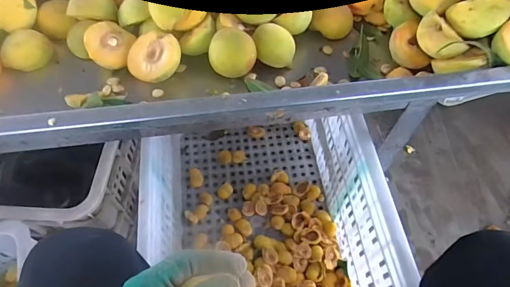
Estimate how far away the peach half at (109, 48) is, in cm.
46.9
